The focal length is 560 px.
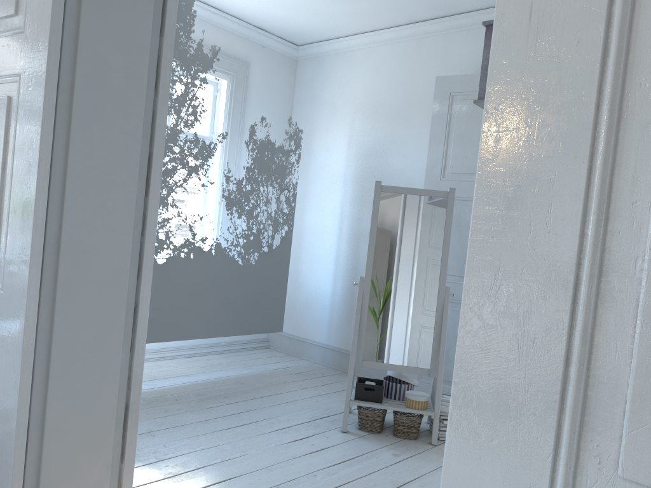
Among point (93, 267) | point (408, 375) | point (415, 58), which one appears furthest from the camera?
point (415, 58)

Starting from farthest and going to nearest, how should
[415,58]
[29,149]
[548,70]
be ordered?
[415,58], [29,149], [548,70]

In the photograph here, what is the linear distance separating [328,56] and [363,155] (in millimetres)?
1032

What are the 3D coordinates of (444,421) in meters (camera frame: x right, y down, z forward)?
(0.69, 0.98, 3.28)

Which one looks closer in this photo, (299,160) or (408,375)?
(408,375)

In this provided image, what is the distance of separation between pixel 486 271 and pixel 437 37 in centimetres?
408

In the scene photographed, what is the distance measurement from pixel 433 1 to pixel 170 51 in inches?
107

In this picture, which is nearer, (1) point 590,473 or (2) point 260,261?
(1) point 590,473

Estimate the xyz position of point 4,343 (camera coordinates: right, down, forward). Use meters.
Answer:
(-0.89, 0.25, 1.56)

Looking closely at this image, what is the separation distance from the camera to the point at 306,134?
5.18m

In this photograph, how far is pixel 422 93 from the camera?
14.3 feet

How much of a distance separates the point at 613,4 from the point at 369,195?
411cm

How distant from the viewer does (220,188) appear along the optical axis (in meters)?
4.78

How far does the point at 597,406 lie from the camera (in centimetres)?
56

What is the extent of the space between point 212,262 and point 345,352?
1390mm

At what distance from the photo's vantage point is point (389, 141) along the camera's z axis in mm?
4553

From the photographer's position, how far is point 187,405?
137 inches

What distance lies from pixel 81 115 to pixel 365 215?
3278 mm

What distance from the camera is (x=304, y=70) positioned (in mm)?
5230

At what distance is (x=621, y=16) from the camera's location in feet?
1.81

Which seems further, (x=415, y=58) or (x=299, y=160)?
(x=299, y=160)

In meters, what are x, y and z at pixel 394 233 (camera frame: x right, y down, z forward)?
(0.42, -0.13, 3.44)

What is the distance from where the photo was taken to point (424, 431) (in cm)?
344
